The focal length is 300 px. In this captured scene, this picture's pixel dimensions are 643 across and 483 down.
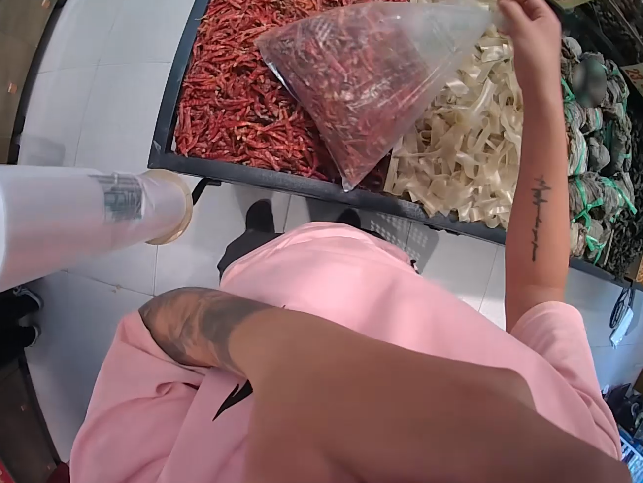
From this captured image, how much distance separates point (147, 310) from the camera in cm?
21.9

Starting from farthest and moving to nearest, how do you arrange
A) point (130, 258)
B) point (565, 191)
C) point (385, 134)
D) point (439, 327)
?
point (130, 258) > point (385, 134) > point (565, 191) > point (439, 327)

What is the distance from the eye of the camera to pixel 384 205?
1.730 feet

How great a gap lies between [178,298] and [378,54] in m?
0.36

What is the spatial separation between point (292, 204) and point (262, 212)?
14.8 centimetres

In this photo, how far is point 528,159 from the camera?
27.0 centimetres

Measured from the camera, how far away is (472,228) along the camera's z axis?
0.56 metres

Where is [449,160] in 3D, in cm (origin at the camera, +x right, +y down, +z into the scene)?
(22.6, -14.2, 48.3)

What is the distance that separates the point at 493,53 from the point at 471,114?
14.1cm

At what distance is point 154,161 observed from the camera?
0.46 m

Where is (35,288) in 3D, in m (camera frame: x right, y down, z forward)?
(-1.786, 0.286, 1.239)

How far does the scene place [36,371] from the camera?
130.8cm

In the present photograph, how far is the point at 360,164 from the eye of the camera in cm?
44.3

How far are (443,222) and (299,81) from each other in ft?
1.19

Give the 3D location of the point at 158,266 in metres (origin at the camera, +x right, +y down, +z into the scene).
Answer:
(-0.814, 0.124, 1.349)

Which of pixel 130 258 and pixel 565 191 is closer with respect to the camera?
pixel 565 191

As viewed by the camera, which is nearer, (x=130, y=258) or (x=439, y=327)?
(x=439, y=327)

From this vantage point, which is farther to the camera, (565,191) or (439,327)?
(565,191)

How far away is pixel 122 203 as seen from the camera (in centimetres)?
21.3

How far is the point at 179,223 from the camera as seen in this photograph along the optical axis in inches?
15.05

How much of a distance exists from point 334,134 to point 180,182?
0.23 metres

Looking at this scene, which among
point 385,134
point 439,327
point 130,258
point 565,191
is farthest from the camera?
point 130,258

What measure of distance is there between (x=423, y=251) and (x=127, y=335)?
1.47 metres
